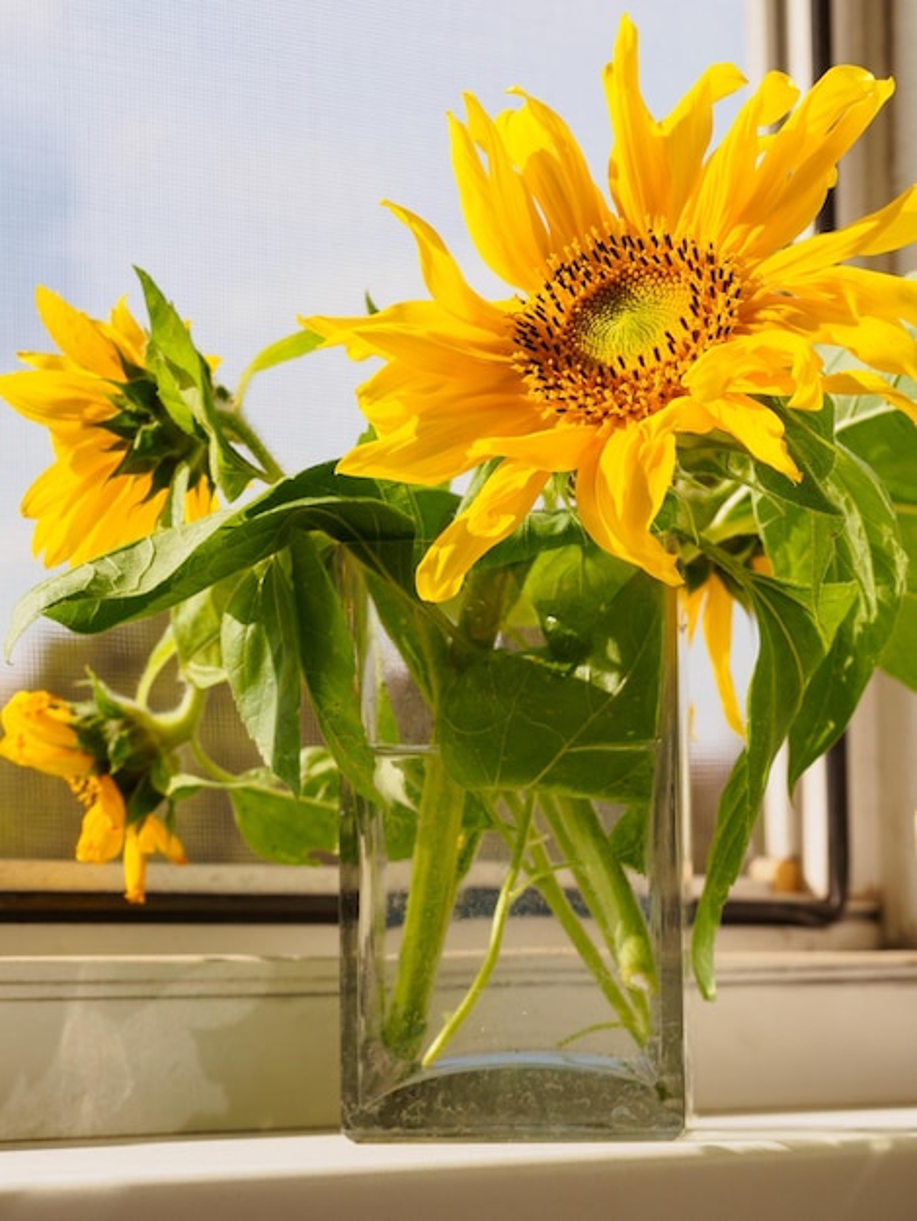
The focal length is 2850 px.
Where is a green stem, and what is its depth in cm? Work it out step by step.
Pixel: (426, 907)
Edges: (402, 1056), (438, 755)
Apparent size = √((438 - 402)² + (1056 - 755)²) = 303 px
Real size ≈ 8.7 cm
Distance = focal length · real size / apparent size = 2850 · 8.7 / 303 = 81.8 cm
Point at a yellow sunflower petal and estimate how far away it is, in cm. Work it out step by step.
Pixel: (654, 143)
Edges: (633, 24), (650, 223)
Apparent size = √((650 - 633)² + (223 - 24)²) = 200 px
Real size ≈ 5.6 cm
Distance = focal length · real size / apparent size = 2850 · 5.6 / 200 = 79.8 cm
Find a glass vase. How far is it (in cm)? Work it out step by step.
Pixel: (518, 863)
Edges: (506, 1138), (529, 570)
Apparent size = √((529 - 506)² + (1138 - 570)²) = 568 px
Real size ≈ 16.3 cm
Distance = focal length · real size / apparent size = 2850 · 16.3 / 568 = 81.8 cm
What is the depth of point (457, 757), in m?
0.807
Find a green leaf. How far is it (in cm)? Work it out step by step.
Pixel: (759, 749)
Edges: (705, 995), (791, 593)
Apparent size = √((791 - 705)² + (995 - 593)²) = 411 px
Real size ≈ 11.8 cm
Distance = focal length · real size / apparent size = 2850 · 11.8 / 411 = 81.8 cm
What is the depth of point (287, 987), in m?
0.930
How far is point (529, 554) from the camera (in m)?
0.801
